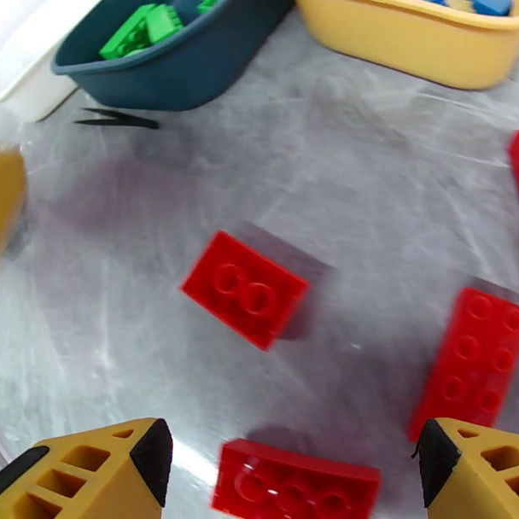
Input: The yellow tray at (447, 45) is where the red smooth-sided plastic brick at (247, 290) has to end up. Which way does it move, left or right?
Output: right
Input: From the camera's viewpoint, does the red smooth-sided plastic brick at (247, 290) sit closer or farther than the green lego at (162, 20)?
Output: closer
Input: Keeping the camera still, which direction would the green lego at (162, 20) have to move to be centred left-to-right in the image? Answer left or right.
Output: right
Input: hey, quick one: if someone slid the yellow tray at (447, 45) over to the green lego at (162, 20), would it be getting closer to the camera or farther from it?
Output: farther
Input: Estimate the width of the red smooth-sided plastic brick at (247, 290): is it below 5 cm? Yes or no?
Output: yes
